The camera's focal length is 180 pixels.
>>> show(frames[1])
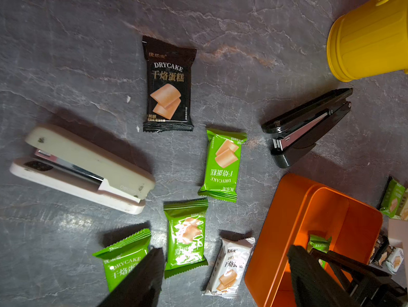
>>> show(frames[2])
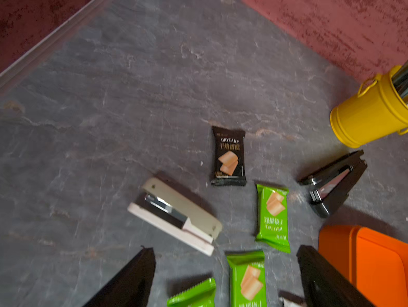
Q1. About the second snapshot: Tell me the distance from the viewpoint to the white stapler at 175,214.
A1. 19.9 cm, roughly.

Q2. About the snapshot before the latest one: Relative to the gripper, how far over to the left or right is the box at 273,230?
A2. That's 6.6 cm to the right.

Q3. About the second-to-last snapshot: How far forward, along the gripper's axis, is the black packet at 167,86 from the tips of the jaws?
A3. The black packet at 167,86 is 12.8 cm ahead.

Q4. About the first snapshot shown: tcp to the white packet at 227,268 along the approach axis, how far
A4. 8.8 cm along the approach axis.

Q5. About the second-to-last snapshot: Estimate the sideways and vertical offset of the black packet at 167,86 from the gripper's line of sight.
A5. I'd say 6.0 cm to the left and 6.5 cm up.

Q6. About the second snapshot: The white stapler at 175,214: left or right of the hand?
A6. Left, that's it.

